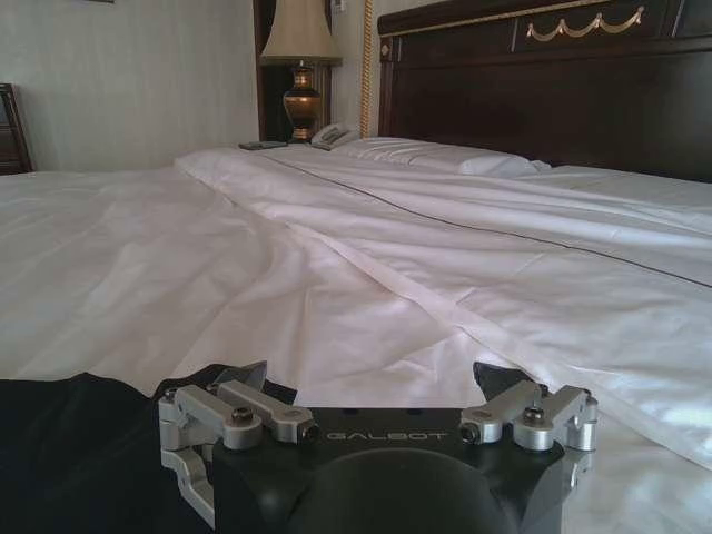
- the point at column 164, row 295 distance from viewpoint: 52.9 centimetres
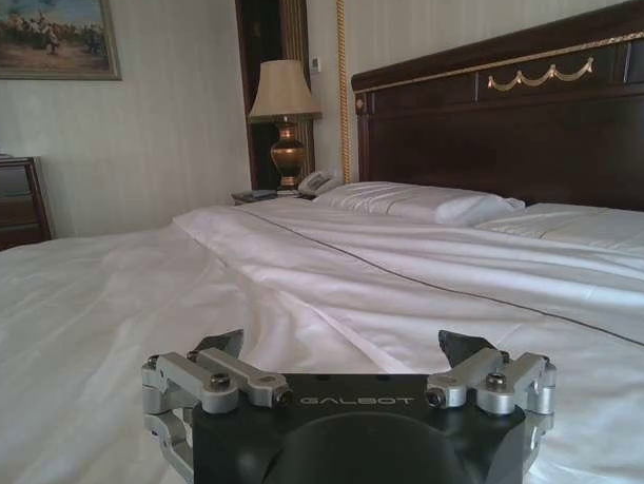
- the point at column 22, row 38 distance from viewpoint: 266.7 centimetres
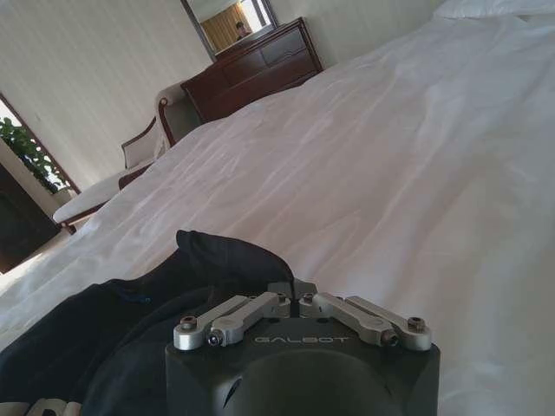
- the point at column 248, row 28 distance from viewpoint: 299.6 centimetres
